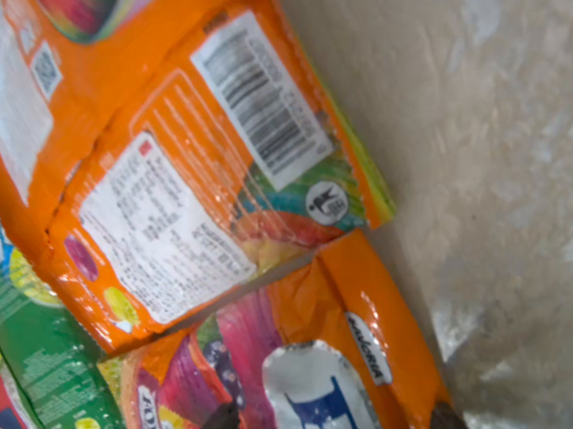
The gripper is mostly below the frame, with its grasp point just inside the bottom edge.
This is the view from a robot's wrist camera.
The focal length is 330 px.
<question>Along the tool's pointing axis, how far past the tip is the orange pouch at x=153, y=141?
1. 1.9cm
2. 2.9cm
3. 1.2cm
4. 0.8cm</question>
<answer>2</answer>
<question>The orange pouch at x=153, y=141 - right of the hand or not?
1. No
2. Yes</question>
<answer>1</answer>
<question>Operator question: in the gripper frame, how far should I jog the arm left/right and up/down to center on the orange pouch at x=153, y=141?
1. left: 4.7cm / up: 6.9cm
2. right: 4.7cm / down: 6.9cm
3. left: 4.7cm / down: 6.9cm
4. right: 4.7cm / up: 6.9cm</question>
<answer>1</answer>
